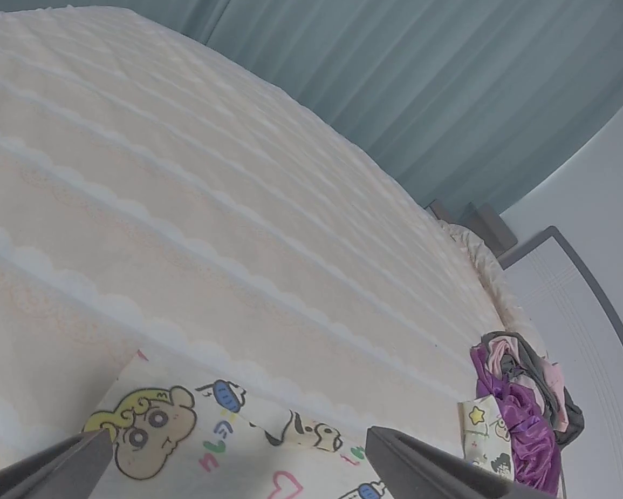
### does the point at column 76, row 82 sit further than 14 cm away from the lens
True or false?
true

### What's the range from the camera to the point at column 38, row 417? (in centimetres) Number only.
6.4

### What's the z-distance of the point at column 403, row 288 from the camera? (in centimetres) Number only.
42.9

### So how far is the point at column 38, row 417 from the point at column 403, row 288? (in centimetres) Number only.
44.1

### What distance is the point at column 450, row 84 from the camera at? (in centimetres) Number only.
111.3

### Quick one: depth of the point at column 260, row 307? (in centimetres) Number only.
19.8

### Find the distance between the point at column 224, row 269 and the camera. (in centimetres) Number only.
19.8

